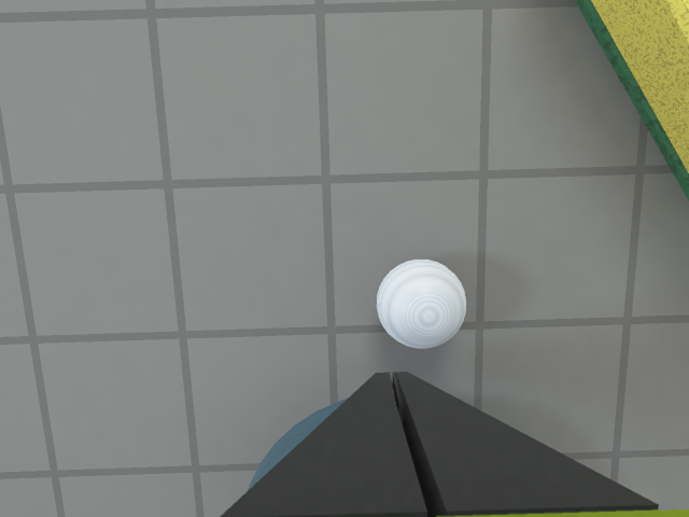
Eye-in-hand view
What distance is the spot at pixel (635, 245) from the camera at in inches? Just the number.
Answer:
6.2
What distance separates the ball at (421, 304) from the camera in inches? Just the number.
Answer:
5.2
Say the depth of the spot at pixel (563, 431). Give it in inches. Just the number.
Answer:
6.7
